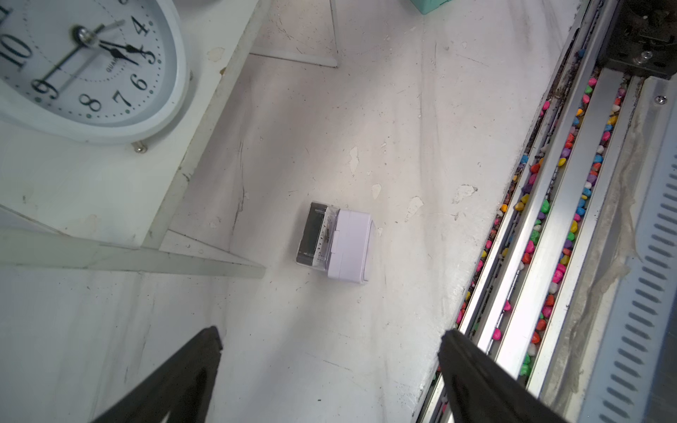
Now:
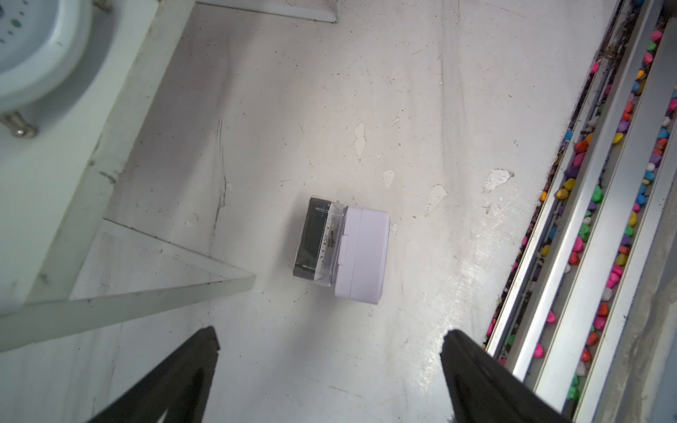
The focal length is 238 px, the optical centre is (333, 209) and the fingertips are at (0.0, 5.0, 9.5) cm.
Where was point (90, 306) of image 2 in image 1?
[168, 257]
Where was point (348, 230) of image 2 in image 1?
[339, 227]
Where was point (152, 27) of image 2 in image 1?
[217, 89]
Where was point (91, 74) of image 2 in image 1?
[180, 117]
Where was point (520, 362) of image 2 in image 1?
[481, 344]
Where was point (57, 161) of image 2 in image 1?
[159, 166]
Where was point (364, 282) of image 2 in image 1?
[350, 266]
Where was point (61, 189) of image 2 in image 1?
[161, 183]
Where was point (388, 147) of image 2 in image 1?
[376, 166]
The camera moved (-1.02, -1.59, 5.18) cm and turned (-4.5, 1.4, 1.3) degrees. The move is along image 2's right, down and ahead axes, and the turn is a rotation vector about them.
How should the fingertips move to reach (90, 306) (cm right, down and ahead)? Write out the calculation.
Match in image 1: (168, 257)
Lens distortion: small
With the camera's turn undone = (168, 257) rotated by (4.5, -1.4, -1.3) degrees = (162, 242)
Disparity in x = 162 - 90 = 72 px
Pixels from centre = 162 - 333 = -171 px
Depth = (focal length · move right - pixels from centre · move ahead) / disparity = (238 · (-1.02) - (-171) · 5.18) / 72 = (-242.76 - (-885.78)) / 72 = 643.02 / 72 = 8.9 cm
Right of the camera ≈ -9.2 cm
Down from the camera ≈ 3.4 cm
Offset = (right, down, depth) - fingertips = (-9.2, 3.4, 8.9) - (0.0, 5.0, 9.5) = (-9.2, -1.6, -0.6) cm
Between the fingers? no
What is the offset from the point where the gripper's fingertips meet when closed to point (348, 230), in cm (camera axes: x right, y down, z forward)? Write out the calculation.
Match in image 1: (339, 227)
Lens distortion: small
With the camera's turn undone = (339, 227) rotated by (4.5, -1.4, -1.3) degrees = (333, 208)
Disparity in y = 208 - 230 = -22 px
Pixels from centre = 208 - 209 = -1 px
Depth = (focal length · move down - pixels from centre · move ahead) / disparity = (238 · (-1.59) - (-1) · 5.18) / (-22) = (-378.42 - (-5.18)) / (-22) = -373.24 / (-22) = 17.0 cm
Right of the camera = (x - centre x) · depth / focal length = (348 - 333) · 17.0 / 238 = 1.1 cm
Down from the camera = (y - centre y) · depth / focal length = (230 - 209) · 17.0 / 238 = 1.5 cm
Offset = (right, down, depth) - fingertips = (1.1, 1.5, 17.0) - (0.0, 5.0, 9.5) = (1.1, -3.5, 7.5) cm
Between the fingers? no
